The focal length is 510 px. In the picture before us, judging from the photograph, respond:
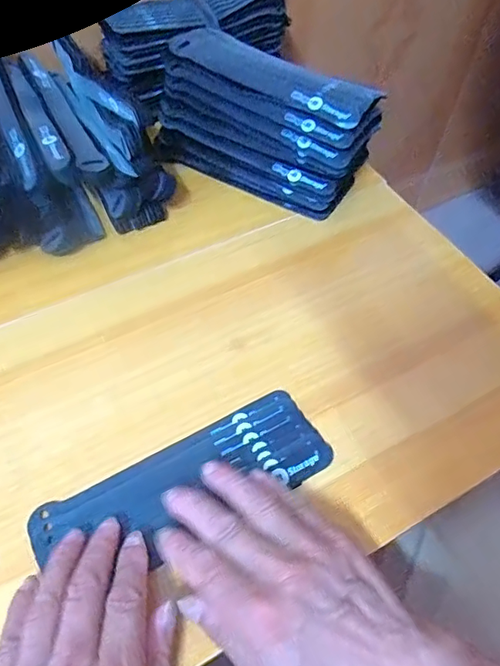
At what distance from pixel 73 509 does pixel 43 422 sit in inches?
3.02

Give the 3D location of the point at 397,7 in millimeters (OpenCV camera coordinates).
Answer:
(307, -677, 1066)

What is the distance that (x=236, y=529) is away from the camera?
0.974 ft

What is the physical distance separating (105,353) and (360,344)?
21.1 centimetres

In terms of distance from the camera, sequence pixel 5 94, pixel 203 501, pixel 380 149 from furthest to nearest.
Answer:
pixel 380 149, pixel 5 94, pixel 203 501

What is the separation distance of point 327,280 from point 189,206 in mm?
174

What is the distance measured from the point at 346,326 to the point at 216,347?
11.1cm

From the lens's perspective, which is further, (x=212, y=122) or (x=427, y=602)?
(x=212, y=122)

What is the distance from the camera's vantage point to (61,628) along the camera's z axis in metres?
0.264

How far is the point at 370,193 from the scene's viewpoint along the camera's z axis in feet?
1.791

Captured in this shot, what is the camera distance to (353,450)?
0.377 m

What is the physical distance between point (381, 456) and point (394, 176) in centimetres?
118.3

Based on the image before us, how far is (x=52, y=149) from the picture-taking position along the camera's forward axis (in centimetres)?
44.6

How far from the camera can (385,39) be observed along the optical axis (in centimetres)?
113.7

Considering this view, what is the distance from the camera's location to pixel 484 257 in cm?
135.6

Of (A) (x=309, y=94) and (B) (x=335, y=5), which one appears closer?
(A) (x=309, y=94)

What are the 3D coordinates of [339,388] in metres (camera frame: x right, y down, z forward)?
(0.071, 0.043, 0.404)

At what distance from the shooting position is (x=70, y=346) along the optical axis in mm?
424

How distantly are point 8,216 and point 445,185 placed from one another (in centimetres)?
115.7

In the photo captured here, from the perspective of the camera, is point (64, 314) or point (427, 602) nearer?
point (427, 602)

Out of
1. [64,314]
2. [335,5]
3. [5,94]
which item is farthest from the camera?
[335,5]

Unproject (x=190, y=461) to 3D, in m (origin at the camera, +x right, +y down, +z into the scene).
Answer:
(-0.043, 0.092, 0.366)

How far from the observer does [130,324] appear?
43.9 centimetres
